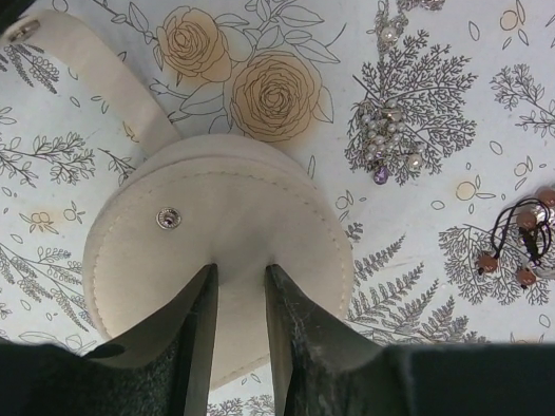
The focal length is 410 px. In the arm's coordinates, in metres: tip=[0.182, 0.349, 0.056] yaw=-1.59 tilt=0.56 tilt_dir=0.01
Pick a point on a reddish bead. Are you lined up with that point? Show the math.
Reddish bead: at (549, 195)
Where the gripper would land: (242, 271)
Gap right in the picture: about 0.140 m
Gap up in the picture: about 0.016 m
Picture right, in the arm's axes = (cos(yaw), sin(yaw)) = (cos(-1.59), sin(-1.59)) = (-0.019, -1.000)
Picture up, in the arm's axes = (-sin(yaw), cos(yaw)) = (1.000, -0.019)
Move = gap right * picture right + gap up * picture up = 0.140 * (-0.019, -1.000) + 0.016 * (1.000, -0.019) = (0.013, -0.140) m
Target = tip + move = (0.182, 0.349) + (0.013, -0.140) = (0.195, 0.209) m
Length of the move = sqrt(0.013^2 + (-0.140)^2) = 0.141 m
Lined up (within 0.02 m)? 0.141 >= 0.02, so no
